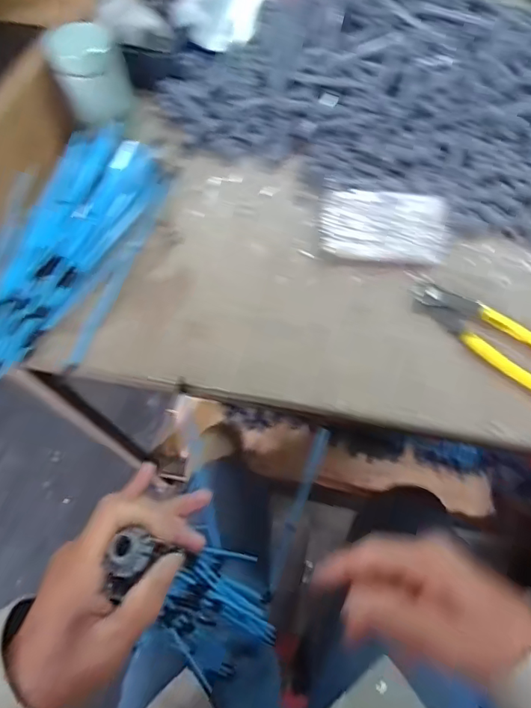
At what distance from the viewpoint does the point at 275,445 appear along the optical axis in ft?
3.326

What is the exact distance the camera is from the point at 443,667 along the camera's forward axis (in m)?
0.318

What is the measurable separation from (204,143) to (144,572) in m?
0.434

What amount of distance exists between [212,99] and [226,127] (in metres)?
0.041

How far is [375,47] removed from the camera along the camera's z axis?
50.3 centimetres

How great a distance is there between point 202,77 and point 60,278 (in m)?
0.301

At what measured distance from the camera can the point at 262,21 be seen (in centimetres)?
56.8

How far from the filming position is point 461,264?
0.474 meters

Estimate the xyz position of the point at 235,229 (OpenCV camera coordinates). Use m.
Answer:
(-0.032, -0.138, 0.523)

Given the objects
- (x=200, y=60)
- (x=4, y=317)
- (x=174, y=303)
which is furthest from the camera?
(x=200, y=60)

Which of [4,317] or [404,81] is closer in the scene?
[4,317]

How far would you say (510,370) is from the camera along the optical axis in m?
0.431

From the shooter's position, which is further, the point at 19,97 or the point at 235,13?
the point at 235,13

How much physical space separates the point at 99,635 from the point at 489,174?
1.707ft

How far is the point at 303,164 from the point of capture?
53.4 cm

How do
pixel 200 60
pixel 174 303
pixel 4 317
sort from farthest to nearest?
pixel 200 60 > pixel 174 303 > pixel 4 317

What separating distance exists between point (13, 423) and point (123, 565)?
1.026m

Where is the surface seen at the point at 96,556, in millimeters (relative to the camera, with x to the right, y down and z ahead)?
(-89, 106, 298)

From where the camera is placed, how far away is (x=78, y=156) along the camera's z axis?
0.477 metres

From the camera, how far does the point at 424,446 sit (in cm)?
90.7

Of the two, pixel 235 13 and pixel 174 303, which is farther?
pixel 235 13

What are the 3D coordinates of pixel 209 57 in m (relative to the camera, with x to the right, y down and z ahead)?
(-0.071, -0.368, 0.564)

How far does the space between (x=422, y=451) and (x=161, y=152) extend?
683mm
